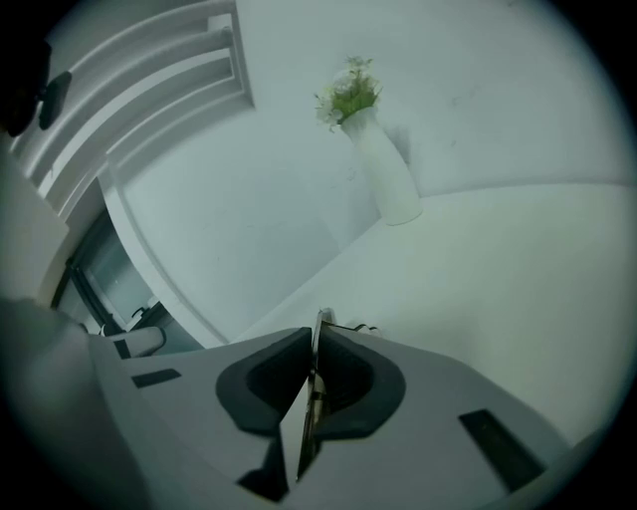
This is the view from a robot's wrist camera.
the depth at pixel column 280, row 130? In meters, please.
Around 0.645 meters.
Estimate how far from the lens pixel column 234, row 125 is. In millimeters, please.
Around 640 millimeters.
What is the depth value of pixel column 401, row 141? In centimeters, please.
Around 31.1 centimeters.
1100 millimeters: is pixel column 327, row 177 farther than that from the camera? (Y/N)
N.
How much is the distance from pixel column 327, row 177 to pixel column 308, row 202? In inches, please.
Around 10.1 inches.
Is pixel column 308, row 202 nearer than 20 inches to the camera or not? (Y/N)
N.
